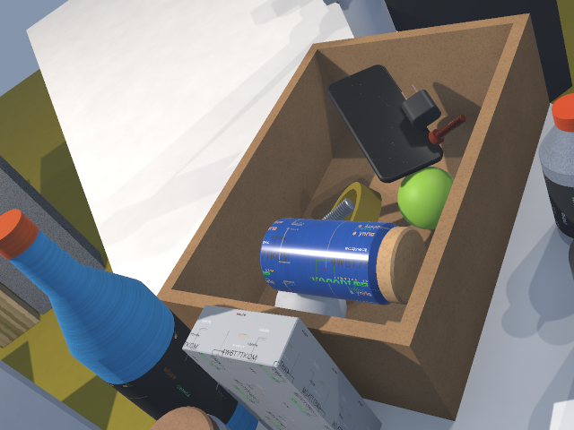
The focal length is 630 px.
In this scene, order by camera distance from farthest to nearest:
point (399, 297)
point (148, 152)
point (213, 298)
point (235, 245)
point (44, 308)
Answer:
1. point (44, 308)
2. point (148, 152)
3. point (235, 245)
4. point (213, 298)
5. point (399, 297)

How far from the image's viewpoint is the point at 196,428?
449 mm

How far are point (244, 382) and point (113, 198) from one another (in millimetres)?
594

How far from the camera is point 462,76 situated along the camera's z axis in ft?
2.304

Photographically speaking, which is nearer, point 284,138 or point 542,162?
point 542,162

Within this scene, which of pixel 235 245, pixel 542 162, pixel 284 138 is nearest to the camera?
pixel 542 162

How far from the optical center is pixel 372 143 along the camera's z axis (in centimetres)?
64.0

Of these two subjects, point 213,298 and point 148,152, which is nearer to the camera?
point 213,298

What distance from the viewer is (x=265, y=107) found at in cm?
96.2

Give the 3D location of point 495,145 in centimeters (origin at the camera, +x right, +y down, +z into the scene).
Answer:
(18.5, -6.2, 55.8)

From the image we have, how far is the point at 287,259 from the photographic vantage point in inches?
20.85

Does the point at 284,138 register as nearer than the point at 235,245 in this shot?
No

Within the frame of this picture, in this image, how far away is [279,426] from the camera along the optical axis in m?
0.525

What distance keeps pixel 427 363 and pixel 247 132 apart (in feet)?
1.824

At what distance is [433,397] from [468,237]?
13.1 centimetres

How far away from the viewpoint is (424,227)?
0.629 meters

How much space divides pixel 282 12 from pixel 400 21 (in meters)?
0.622

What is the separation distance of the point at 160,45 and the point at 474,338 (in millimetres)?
999

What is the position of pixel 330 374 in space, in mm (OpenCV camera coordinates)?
(32, 118, 464)

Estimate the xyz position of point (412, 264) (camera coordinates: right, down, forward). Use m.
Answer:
(0.099, 0.039, 0.498)

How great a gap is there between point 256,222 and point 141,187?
0.348 meters

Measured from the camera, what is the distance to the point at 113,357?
46.7cm

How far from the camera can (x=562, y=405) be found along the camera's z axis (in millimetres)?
481
